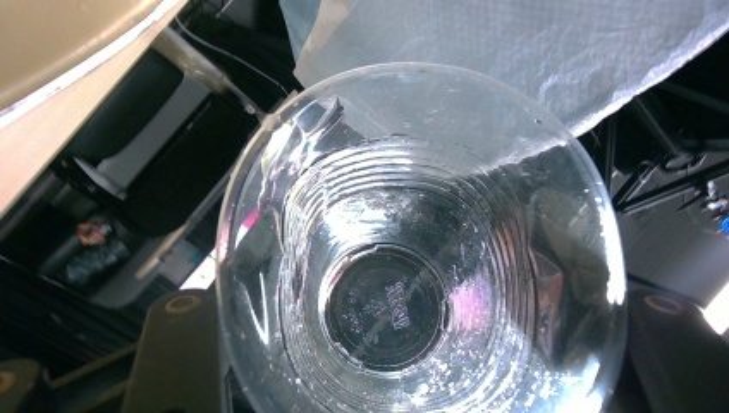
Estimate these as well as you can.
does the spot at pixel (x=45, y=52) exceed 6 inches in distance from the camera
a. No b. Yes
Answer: b.
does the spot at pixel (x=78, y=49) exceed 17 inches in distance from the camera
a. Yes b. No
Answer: b.
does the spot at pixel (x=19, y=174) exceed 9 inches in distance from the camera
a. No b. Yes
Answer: b.
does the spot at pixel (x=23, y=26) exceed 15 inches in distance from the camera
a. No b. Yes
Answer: a.
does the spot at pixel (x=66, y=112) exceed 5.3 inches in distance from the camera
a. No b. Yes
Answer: b.
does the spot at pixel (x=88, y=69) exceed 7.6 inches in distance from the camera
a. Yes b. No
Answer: a.
